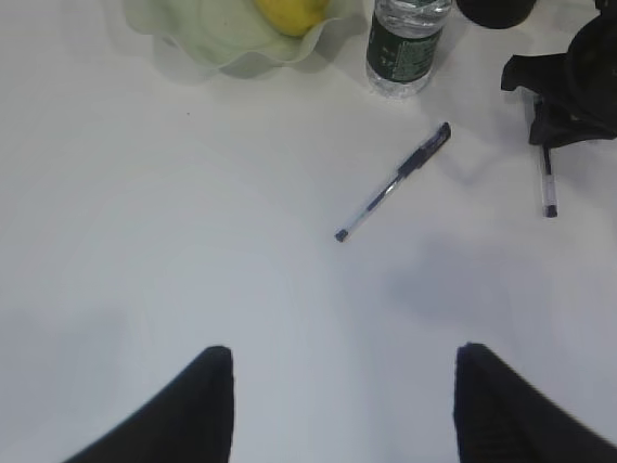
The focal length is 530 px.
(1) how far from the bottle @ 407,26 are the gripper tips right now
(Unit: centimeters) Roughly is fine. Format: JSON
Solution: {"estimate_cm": 36}
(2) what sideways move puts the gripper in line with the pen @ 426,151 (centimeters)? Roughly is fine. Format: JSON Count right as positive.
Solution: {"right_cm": 8}
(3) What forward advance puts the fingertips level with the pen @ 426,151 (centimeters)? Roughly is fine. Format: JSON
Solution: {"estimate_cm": 37}
